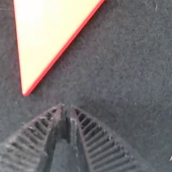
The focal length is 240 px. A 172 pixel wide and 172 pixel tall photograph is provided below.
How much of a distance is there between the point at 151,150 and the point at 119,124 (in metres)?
0.02

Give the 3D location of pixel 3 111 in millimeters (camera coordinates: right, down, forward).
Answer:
(-48, 15, 139)

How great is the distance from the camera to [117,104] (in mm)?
139

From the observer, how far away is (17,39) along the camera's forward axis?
0.14 meters

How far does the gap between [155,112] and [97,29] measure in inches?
2.30

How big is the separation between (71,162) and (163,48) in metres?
0.08

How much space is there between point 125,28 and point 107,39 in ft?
0.04

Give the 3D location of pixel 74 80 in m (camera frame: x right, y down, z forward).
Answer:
(-0.007, -0.003, 0.139)

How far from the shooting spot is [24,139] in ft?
0.32

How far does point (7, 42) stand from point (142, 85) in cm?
8.2

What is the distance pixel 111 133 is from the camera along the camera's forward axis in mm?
104

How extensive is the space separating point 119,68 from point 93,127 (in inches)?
1.67

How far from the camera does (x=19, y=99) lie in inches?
5.49

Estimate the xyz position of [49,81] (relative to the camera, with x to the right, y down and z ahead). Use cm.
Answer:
(-2.1, -0.3, 13.9)

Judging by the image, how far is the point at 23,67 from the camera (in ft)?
0.43

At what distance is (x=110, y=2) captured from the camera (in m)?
0.14

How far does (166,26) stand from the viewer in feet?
0.45

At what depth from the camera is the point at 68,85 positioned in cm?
13.9
